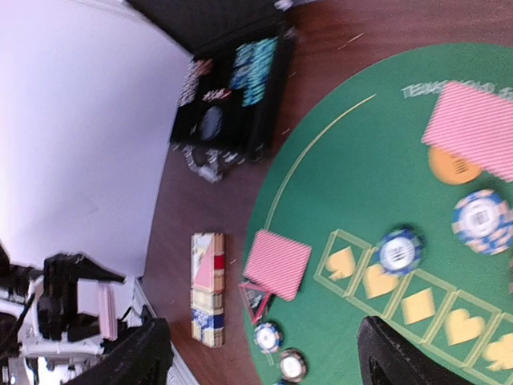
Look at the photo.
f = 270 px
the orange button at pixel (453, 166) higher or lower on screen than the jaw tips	higher
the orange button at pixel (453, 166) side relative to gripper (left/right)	right
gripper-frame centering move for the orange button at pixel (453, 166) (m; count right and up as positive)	[0.157, 0.031]
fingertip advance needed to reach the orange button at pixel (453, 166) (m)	0.116
